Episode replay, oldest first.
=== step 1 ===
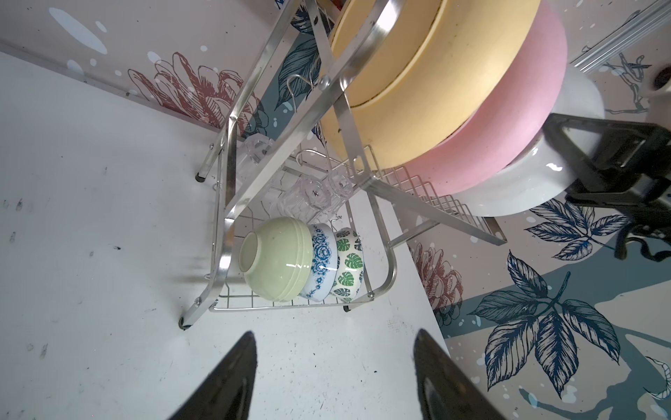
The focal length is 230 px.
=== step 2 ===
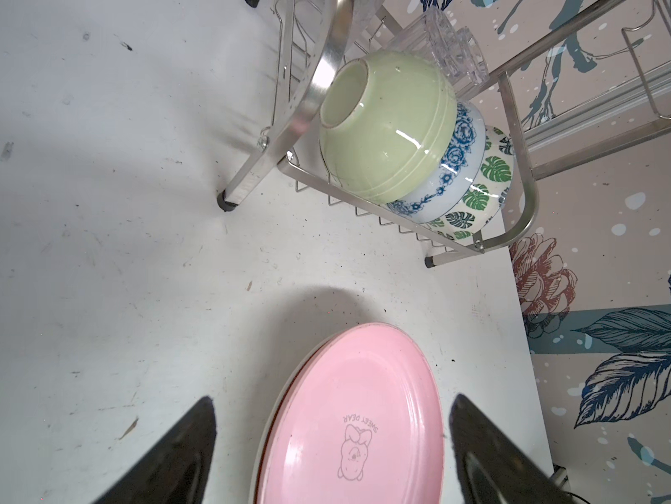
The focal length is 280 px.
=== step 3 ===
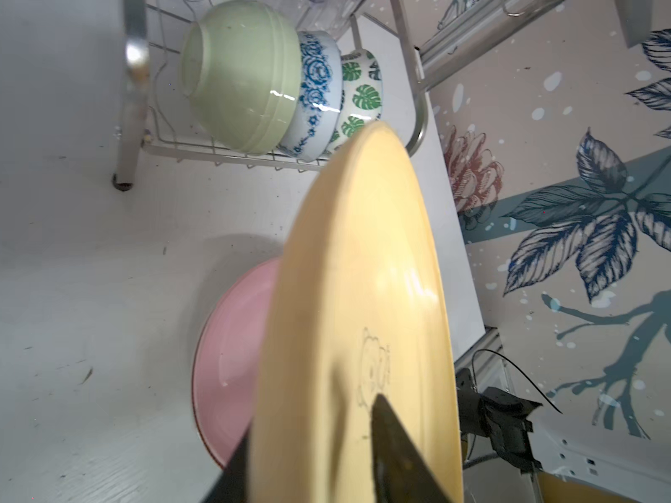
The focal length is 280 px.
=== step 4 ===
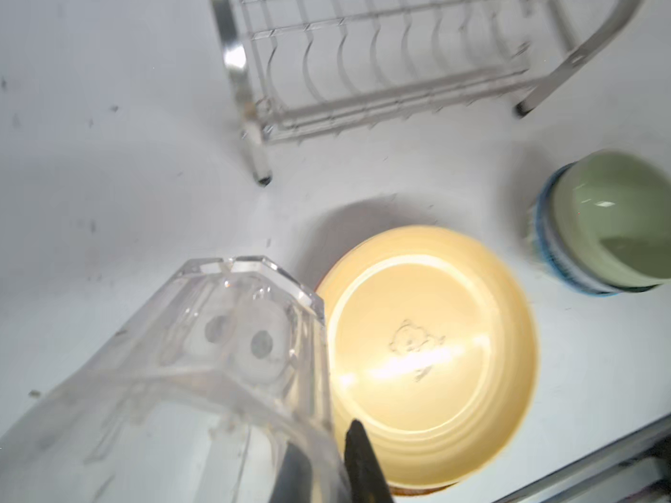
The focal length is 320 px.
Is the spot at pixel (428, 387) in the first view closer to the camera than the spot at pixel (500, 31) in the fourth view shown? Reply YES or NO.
YES
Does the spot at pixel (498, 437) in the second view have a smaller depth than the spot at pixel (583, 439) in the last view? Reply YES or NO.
YES
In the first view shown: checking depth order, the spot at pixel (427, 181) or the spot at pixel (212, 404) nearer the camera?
The spot at pixel (212, 404)
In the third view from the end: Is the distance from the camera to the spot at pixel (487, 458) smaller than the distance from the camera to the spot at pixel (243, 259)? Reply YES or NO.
YES
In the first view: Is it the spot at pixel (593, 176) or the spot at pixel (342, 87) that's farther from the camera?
The spot at pixel (593, 176)
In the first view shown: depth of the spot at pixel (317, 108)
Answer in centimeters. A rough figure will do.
17 centimetres
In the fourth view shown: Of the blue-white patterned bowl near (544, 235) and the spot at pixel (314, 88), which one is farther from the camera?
The spot at pixel (314, 88)
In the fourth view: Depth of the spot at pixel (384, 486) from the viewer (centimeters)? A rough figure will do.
7 centimetres
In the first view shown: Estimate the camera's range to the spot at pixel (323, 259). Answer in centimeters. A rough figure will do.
34 centimetres
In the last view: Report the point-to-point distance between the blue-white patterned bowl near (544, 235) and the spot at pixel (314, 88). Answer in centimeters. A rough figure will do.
26 centimetres
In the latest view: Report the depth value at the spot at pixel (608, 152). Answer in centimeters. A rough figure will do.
29 centimetres
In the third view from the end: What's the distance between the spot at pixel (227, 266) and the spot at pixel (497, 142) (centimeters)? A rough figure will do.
27 centimetres
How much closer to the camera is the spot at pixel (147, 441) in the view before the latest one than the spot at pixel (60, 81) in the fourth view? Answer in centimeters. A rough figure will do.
7 centimetres
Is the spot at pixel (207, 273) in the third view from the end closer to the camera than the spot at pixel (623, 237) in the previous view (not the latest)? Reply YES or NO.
YES
